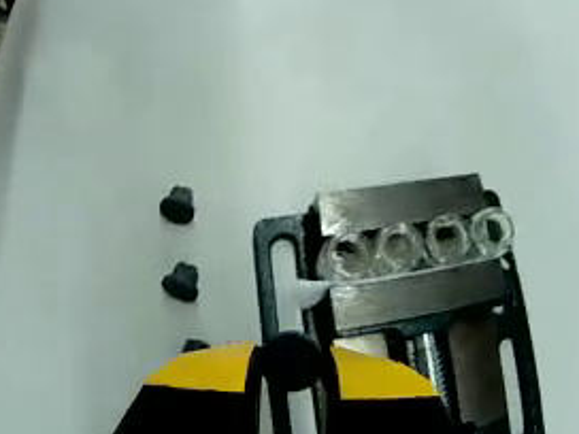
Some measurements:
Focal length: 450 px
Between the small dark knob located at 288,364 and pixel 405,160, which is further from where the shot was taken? pixel 405,160
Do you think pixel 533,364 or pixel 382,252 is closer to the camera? pixel 382,252
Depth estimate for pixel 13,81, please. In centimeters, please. 26.0 cm
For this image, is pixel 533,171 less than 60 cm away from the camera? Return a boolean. true
